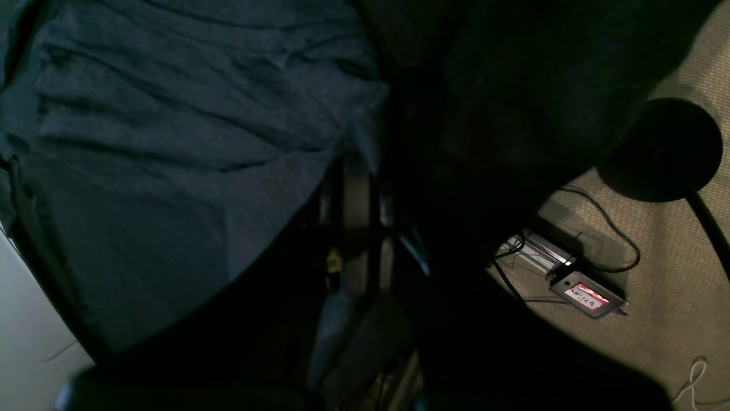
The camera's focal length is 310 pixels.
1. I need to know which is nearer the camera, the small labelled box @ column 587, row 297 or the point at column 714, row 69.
the point at column 714, row 69
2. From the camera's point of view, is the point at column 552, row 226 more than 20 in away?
Yep
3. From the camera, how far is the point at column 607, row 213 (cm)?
I'd say 68.6 cm.
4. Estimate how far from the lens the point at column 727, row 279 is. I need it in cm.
Estimated at 63.6 cm.
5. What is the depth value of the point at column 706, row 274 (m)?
I'd estimate 0.649 m.
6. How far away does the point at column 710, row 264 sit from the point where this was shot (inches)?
25.1 in, roughly.
